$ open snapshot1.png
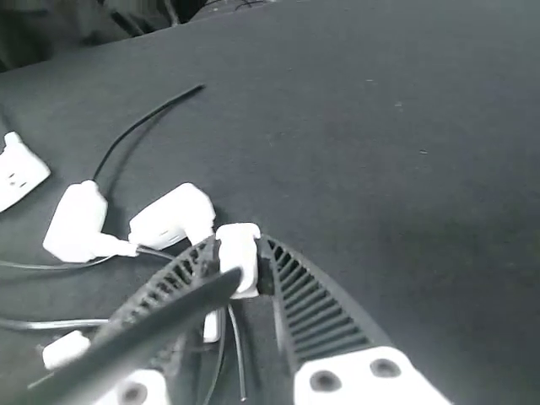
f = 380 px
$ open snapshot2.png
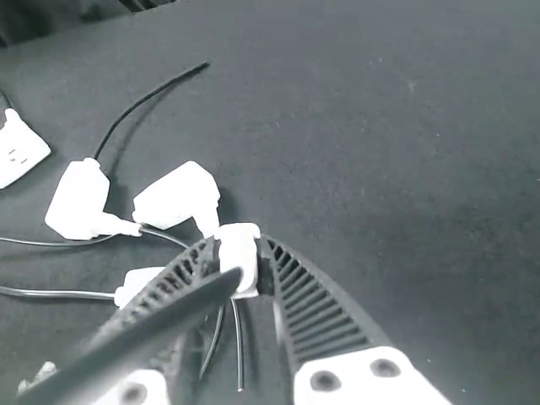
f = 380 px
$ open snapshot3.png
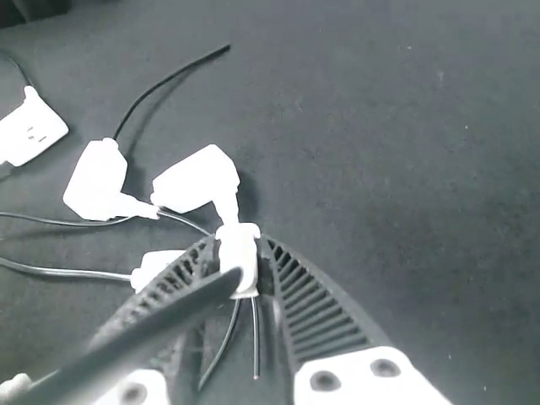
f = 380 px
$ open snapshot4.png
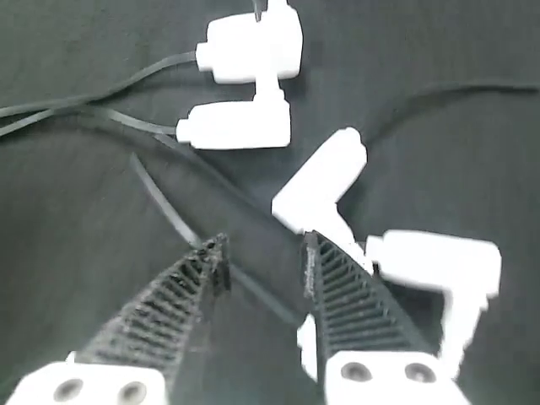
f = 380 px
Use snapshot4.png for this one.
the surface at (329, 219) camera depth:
7 inches
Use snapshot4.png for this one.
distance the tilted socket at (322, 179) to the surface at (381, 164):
2 inches
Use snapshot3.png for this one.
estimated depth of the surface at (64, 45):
14 inches
